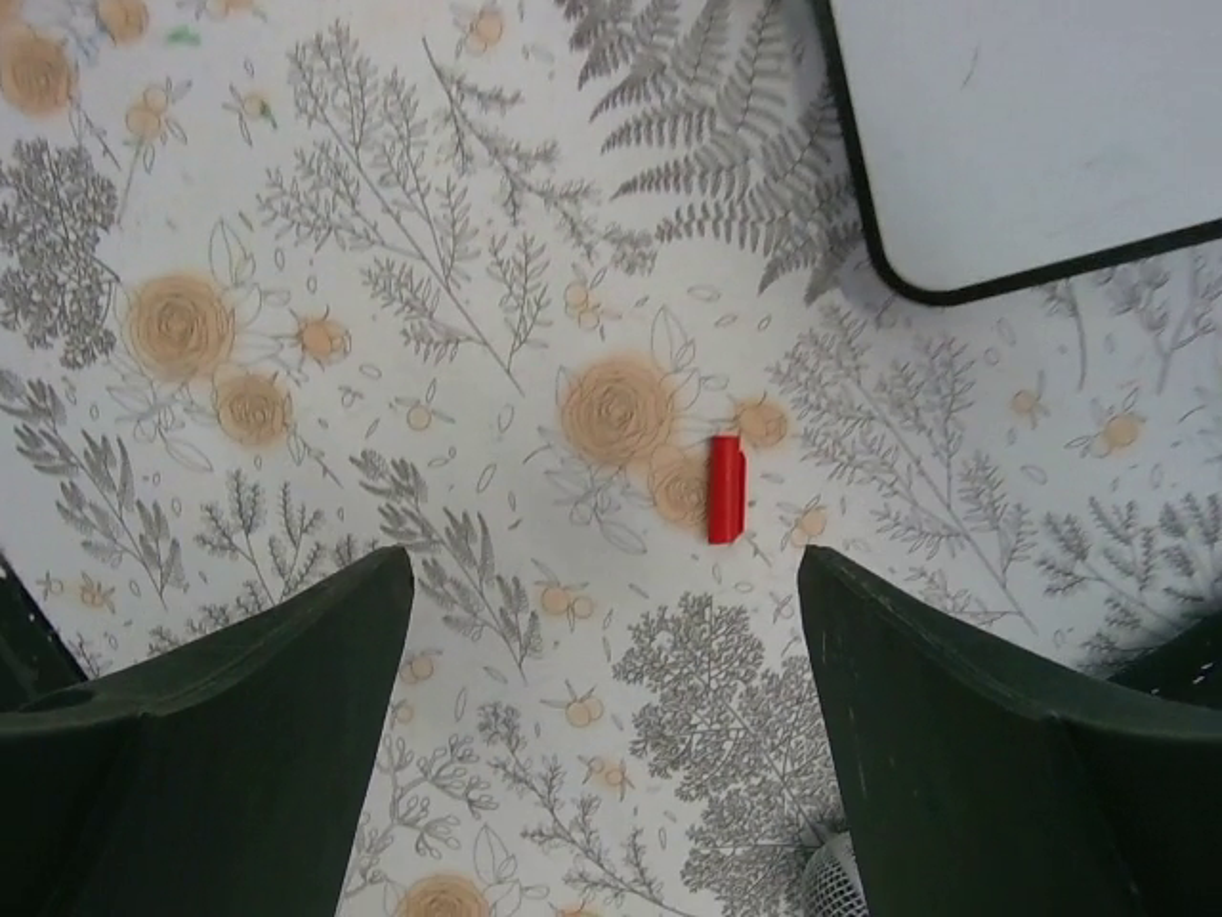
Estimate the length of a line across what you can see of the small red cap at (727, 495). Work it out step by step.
Actual span ≈ 4.2 cm
Opposite edges: (727, 434), (727, 543)
Span in pixels = 543 − 434 = 109 px
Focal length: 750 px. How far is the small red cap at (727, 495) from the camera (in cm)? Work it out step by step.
Distance from the camera = focal length × actual span / span in pixels = 750 × 4.2 / 109 = 28.9 cm
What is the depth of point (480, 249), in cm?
28.7
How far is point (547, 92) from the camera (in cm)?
28.4
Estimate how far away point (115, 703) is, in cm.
7.1
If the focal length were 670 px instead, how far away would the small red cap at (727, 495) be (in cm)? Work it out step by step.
Distance from the camera = focal length × actual span / span in pixels = 670 × 4.2 / 109 = 25.8 cm
